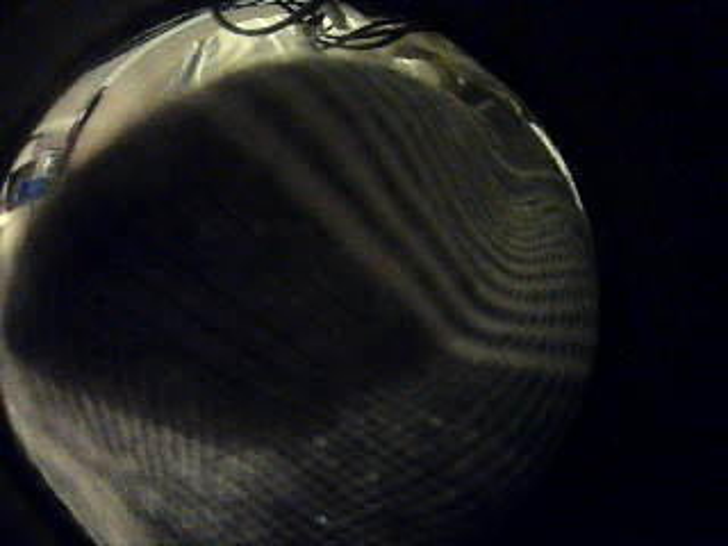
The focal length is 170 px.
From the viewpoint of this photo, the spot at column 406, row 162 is 2.9cm away.
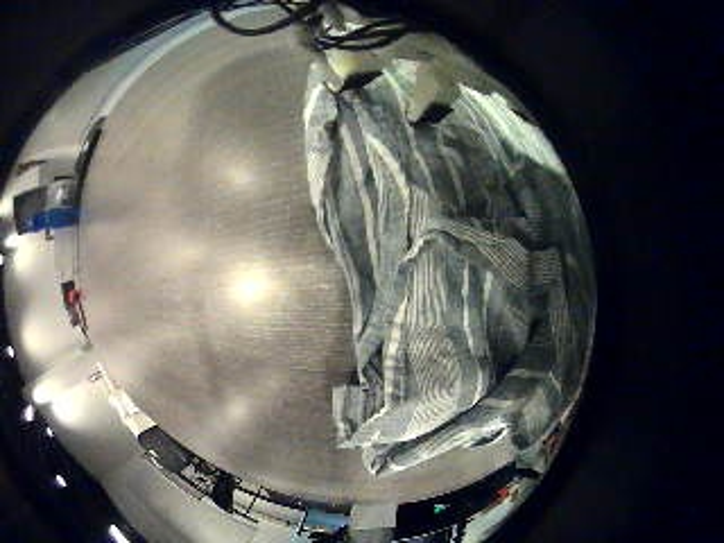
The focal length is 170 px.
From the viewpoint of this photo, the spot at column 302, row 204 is 6.8cm away.
